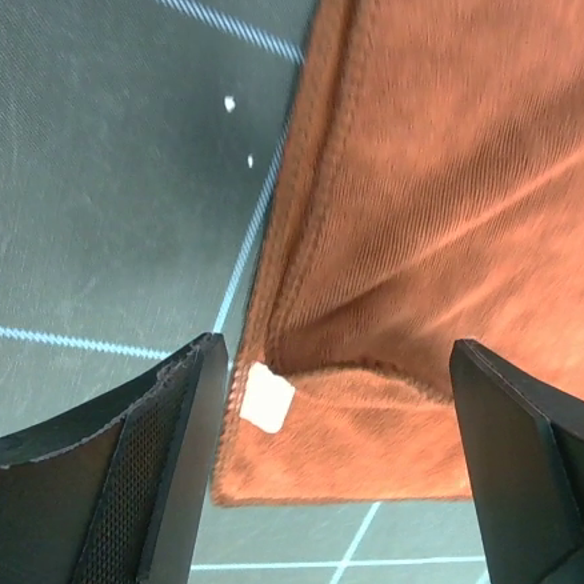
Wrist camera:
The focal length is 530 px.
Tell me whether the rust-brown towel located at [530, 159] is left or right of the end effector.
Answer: right
